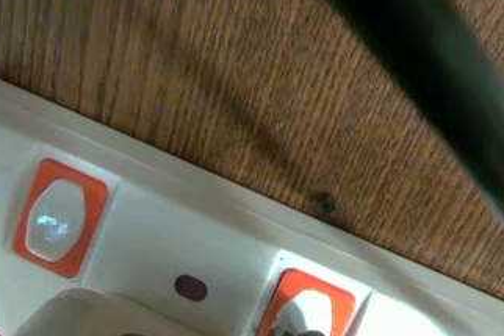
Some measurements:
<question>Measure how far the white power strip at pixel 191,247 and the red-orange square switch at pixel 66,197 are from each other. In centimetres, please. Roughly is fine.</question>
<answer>Approximately 3 centimetres</answer>
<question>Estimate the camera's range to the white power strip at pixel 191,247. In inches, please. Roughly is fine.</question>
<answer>Approximately 4 inches</answer>
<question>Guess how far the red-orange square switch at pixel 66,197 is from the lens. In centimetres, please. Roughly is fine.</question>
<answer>Approximately 10 centimetres</answer>
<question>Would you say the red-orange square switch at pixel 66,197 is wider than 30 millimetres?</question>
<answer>No</answer>
